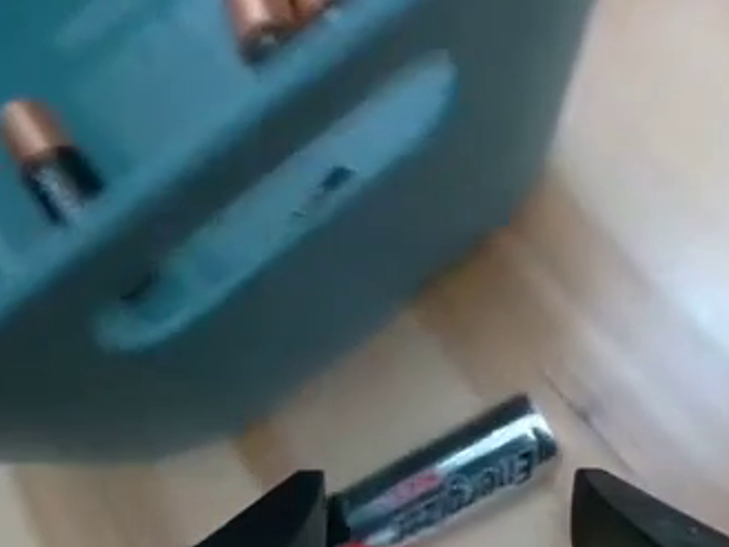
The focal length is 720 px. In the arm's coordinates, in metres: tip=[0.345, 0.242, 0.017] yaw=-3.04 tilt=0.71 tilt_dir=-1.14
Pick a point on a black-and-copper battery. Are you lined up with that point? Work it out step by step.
Black-and-copper battery: at (60, 178)
Going straight down, the gripper lands at: (463, 513)
Offset right in the picture ~ -0.084 m
Offset up in the picture ~ 0.073 m
Picture right, in the arm's axes = (cos(yaw), sin(yaw)) = (cos(-3.04), sin(-3.04)) = (-0.995, -0.101)
Picture up, in the arm's axes = (-sin(yaw), cos(yaw)) = (0.101, -0.995)
Move = offset right * picture right + offset up * picture up = -0.084 * (-0.995, -0.101) + 0.073 * (0.101, -0.995) = (0.091, -0.064) m
Target = tip + move = (0.345, 0.242) + (0.091, -0.064) = (0.436, 0.178) m
Length of the move = sqrt(0.091**2 + (-0.064)**2) = 0.111 m
Lined up (within 0.02 m)? 0.111 >= 0.02, so no
